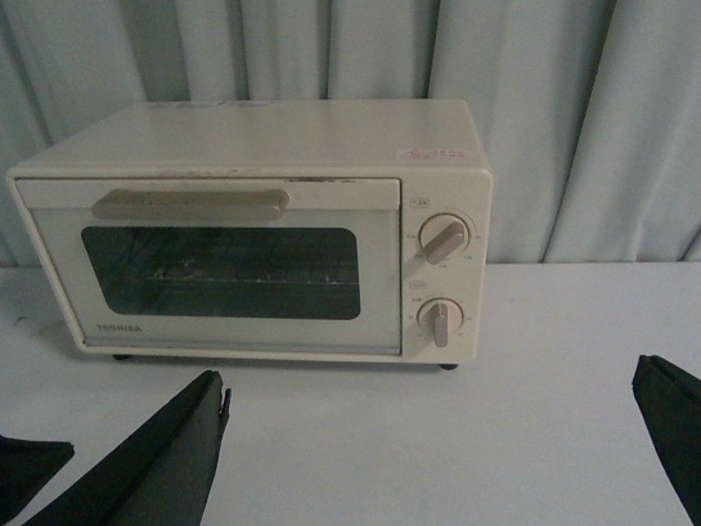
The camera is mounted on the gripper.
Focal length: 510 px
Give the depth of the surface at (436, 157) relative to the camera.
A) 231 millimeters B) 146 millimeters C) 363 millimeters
C)
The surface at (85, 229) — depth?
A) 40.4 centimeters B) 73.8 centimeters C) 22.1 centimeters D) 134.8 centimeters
A)
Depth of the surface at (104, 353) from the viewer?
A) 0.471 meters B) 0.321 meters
A)
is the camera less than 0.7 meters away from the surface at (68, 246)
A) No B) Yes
B)
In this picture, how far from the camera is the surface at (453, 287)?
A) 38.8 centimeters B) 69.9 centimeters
A)
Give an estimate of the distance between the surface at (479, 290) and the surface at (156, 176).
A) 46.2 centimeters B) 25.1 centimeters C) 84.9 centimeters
B)
